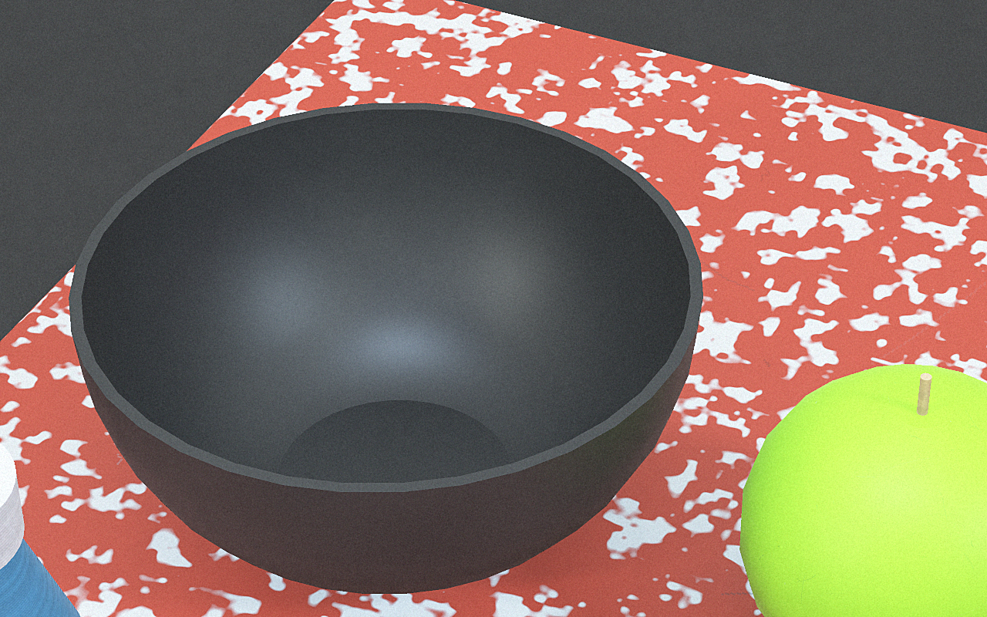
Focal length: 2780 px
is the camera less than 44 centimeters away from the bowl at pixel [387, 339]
No.

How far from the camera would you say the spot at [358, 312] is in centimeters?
73.5 centimeters.

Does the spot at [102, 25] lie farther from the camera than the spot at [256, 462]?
Yes.

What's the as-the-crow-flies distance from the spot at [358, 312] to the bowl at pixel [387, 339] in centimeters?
1.1 centimeters.

